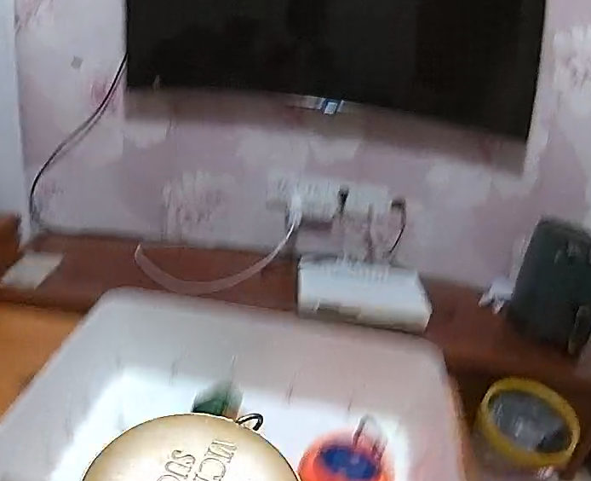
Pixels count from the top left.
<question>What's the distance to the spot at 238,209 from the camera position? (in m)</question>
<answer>1.49 m</answer>
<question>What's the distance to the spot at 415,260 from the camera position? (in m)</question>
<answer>1.51 m</answer>
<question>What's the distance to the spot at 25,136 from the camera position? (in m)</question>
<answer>1.43 m</answer>
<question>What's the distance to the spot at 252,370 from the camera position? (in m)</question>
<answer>0.48 m</answer>
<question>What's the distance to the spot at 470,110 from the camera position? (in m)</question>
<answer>1.30 m</answer>
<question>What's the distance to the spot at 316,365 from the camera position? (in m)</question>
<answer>0.47 m</answer>
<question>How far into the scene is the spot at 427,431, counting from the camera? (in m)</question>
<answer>0.40 m</answer>
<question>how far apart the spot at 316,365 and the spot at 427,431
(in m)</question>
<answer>0.12 m</answer>
